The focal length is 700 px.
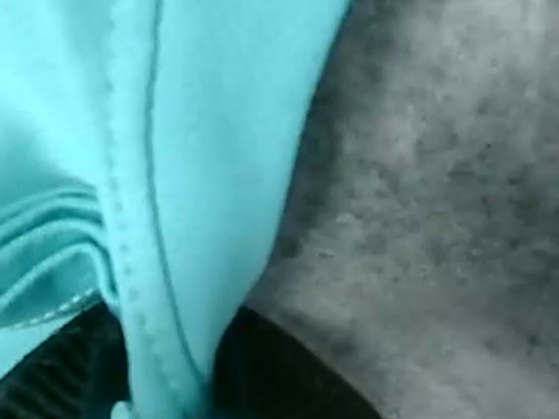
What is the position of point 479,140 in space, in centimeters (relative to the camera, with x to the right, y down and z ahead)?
(2.8, -1.0, 10.0)

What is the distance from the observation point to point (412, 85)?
9.6cm

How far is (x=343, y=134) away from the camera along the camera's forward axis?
0.100 metres

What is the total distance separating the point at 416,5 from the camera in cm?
9.1

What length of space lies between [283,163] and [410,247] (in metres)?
0.025

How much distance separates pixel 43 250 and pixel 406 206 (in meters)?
0.061

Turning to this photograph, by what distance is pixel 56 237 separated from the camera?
0.379 ft

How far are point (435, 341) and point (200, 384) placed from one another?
0.132 feet

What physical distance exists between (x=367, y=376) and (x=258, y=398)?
0.028 metres

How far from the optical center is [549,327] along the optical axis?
0.118 meters

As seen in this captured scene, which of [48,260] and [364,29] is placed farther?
[48,260]

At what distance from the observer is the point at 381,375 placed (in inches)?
4.91

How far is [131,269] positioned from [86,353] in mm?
16

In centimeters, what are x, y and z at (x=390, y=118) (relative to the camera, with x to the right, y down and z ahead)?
(1.5, -1.3, 9.9)

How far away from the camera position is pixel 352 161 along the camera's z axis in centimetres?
10.2

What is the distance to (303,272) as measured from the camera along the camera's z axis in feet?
0.371

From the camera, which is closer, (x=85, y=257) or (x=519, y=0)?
(x=519, y=0)

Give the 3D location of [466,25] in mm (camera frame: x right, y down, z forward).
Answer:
(24, -23, 92)

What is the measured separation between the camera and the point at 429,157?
102 mm

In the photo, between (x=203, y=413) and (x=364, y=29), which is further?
(x=203, y=413)
